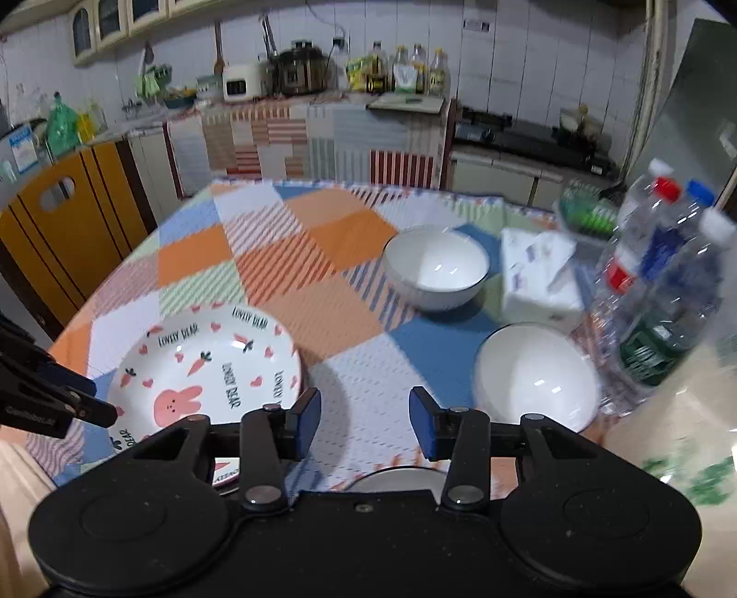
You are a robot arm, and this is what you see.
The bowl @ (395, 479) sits 0.22 m from the camera.
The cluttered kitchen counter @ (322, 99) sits 1.28 m from the camera.
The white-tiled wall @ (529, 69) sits 1.14 m from the camera.
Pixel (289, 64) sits 1.23 m from the camera.
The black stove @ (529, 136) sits 1.13 m from the camera.
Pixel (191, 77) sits 1.50 m from the camera.
